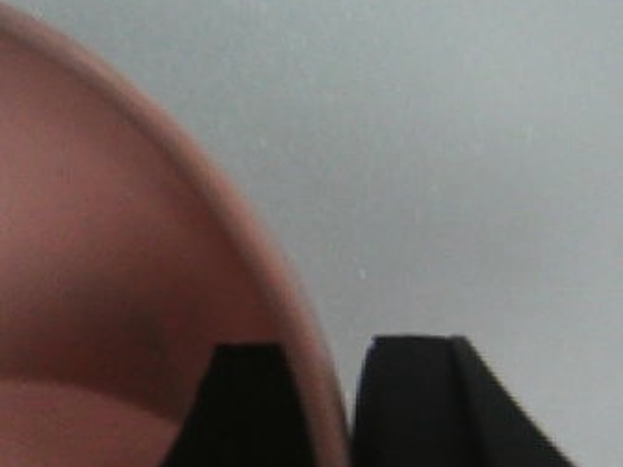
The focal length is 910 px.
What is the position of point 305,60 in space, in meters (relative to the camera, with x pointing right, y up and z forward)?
(-0.002, 0.054, 0.283)

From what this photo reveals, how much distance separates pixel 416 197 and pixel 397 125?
0.077 feet

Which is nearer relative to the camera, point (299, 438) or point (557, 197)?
point (299, 438)

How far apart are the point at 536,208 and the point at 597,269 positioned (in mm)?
25

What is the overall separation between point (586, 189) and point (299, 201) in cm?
8.7

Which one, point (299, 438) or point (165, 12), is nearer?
point (299, 438)

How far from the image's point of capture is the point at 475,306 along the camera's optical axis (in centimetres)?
26.8

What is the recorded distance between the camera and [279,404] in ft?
0.324

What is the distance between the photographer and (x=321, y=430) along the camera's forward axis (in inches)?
3.78

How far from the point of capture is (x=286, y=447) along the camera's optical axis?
92mm

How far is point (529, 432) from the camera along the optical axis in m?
0.092

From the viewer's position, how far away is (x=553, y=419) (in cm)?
26.4

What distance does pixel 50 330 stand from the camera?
0.161 metres

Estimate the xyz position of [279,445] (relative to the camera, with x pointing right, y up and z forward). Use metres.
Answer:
(-0.003, -0.021, 0.092)

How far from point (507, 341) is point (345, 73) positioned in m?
0.094

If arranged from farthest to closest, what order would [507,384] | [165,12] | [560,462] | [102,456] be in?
[165,12] → [507,384] → [102,456] → [560,462]

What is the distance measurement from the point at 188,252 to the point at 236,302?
1.2cm

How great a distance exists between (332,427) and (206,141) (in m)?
0.190

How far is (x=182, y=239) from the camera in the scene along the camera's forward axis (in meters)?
0.155

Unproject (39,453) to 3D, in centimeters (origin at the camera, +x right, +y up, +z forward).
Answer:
(-4.7, -3.8, 16.3)

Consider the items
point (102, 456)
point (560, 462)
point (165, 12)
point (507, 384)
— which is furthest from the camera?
point (165, 12)

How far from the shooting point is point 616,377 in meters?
0.266

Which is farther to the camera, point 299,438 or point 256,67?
point 256,67
